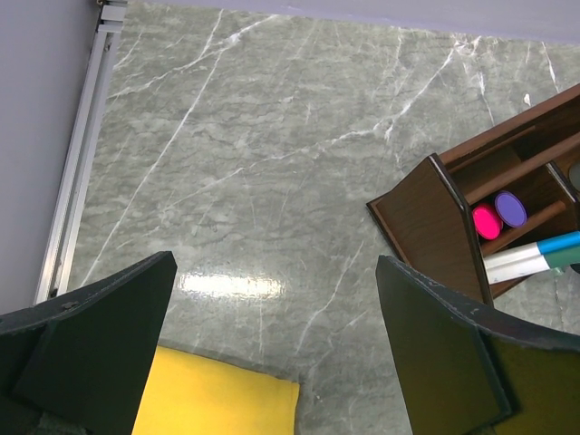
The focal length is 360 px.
Operator: how far ahead of the gripper tips is the purple marker at pixel (510, 208) along its axis
Robot: 83 mm
Operator: how far ahead of the gripper tips is the pink marker at pixel (488, 222) along its axis
Robot: 88 mm
Operator: Estimate the left/right move needed to align the gripper with the purple marker at pixel (510, 208).
Robot: 159 mm to the right
Operator: How far is the pink marker at pixel (488, 222) displaced sideways from the gripper fingers?
Robot: 155 mm to the right
